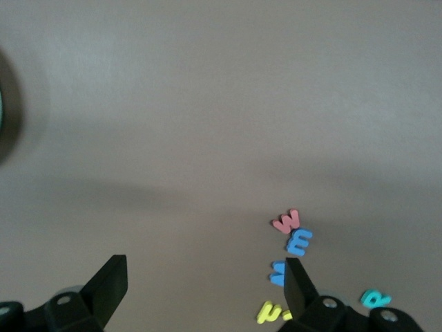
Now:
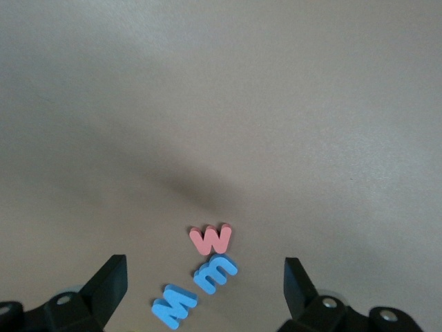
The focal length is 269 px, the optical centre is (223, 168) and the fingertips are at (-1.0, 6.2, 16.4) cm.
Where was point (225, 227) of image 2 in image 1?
[292, 211]
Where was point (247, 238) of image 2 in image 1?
[309, 211]
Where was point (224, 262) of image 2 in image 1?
[301, 232]
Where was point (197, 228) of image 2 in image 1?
[276, 219]
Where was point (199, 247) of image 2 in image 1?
[282, 230]
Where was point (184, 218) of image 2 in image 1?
[264, 216]
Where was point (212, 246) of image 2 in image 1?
[290, 226]
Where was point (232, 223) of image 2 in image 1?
[295, 206]
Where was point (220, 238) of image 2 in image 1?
[293, 219]
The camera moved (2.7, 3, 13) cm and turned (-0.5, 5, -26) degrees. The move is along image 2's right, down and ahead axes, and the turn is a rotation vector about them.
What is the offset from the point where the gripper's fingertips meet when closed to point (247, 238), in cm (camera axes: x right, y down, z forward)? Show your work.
Same point in image 1: (309, 211)
Lens distortion: small
With the camera's turn undone = (309, 211) rotated by (0.5, -5, 26) degrees = (258, 235)
Shift in x = 258 - 247 = 11 px
Pixels from centre = 258 - 223 = 35 px
Depth = (focal length * move right - pixels from centre * move ahead) / shift = (269 * 2.7 - 35 * 13) / 11 = (726.3 - 455) / 11 = 271.3 / 11 = 24.7 cm
Right of the camera = (x - centre x) * depth / focal length = (247 - 223) * 24.7 / 269 = 2.2 cm
Down from the camera = (y - centre y) * depth / focal length = (238 - 168) * 24.7 / 269 = 6.4 cm
From the fingertips = (right, down, depth) - fingertips = (2.2, 6.4, 24.7) - (-1.0, 6.2, 16.4) = (3.2, 0.2, 8.3) cm
Between the fingers? no
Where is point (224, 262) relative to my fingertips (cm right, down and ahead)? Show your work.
Same point in image 1: (301, 232)
Lens distortion: small, but the shift is too small to rely on once the turn is undone
Depth ≈ 23.5 cm
Right of the camera = (x - centre x) * depth / focal length = (224 - 223) * 23.5 / 269 = 0.1 cm
Down from the camera = (y - centre y) * depth / focal length = (262 - 168) * 23.5 / 269 = 8.2 cm
From the fingertips = (right, down, depth) - fingertips = (0.1, 8.2, 23.5) - (-1.0, 6.2, 16.4) = (1.1, 2.0, 7.1) cm
Between the fingers? no
